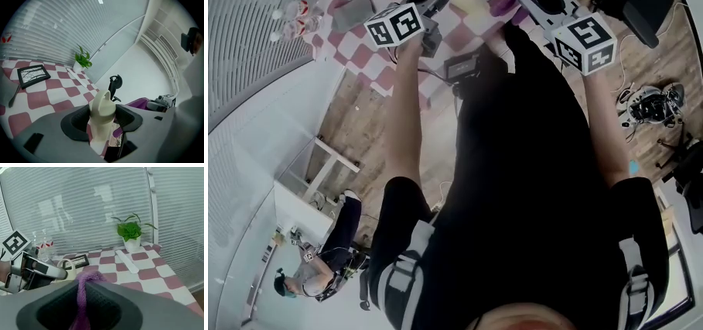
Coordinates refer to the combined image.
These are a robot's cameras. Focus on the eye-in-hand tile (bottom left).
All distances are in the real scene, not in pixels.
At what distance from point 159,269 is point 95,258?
0.341 meters

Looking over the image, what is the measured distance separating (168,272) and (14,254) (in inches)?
20.87

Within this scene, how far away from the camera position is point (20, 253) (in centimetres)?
19.0

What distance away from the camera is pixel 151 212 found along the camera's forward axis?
60.9 cm

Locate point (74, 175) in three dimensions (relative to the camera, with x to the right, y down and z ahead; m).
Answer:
(-0.159, -0.448, 0.499)

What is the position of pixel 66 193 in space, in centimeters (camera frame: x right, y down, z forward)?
(-21.7, -34.6, 55.2)

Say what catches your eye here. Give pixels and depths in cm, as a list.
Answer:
- purple cloth [81,294]: 10.7 cm

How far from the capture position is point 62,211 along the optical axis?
0.605m

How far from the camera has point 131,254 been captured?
58.0 cm

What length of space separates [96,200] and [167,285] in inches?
22.27

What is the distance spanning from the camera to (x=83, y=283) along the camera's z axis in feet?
0.351

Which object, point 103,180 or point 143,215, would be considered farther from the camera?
point 143,215

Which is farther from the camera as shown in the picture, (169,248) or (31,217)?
(169,248)

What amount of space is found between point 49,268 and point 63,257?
482 mm

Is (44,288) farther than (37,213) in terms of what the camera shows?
No

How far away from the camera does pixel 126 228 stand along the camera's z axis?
565mm

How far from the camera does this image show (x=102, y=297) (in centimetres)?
8.5

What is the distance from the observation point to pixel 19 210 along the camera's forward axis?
581 mm
